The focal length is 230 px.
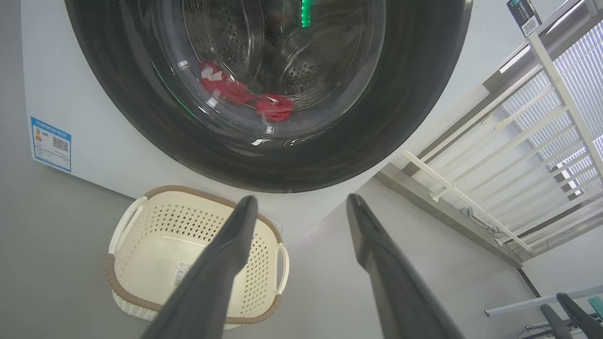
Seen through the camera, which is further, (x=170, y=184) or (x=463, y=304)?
(x=463, y=304)

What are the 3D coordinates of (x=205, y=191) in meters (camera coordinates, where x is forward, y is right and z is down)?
(0.504, -0.214, 0.025)

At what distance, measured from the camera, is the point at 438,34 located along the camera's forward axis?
28.1cm

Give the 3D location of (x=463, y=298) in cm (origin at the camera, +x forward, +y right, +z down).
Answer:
(115.8, 83.6, 61.6)

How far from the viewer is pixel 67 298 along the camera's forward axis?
349 millimetres

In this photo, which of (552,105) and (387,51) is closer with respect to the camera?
(387,51)

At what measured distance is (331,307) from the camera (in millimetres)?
702

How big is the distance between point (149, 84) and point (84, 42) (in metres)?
0.090

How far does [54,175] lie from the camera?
1.438 feet

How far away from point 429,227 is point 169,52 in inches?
62.84

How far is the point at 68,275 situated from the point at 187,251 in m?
0.208

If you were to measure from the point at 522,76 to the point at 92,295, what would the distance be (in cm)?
189.0

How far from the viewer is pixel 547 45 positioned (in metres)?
1.034

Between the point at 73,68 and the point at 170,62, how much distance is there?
0.136m

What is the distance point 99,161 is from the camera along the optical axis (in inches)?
17.12

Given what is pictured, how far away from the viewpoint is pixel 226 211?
0.516 m

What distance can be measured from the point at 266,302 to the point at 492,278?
70.49 inches

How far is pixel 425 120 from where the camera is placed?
1.259ft

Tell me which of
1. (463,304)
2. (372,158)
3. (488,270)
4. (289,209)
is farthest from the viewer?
(488,270)

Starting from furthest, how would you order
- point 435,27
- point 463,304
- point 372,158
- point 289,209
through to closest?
point 463,304 > point 289,209 > point 372,158 > point 435,27

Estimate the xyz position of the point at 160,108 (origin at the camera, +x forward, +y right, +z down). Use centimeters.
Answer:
(37.2, -23.3, -11.9)

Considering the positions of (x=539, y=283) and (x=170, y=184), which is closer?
(x=170, y=184)

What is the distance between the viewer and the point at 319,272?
768 millimetres
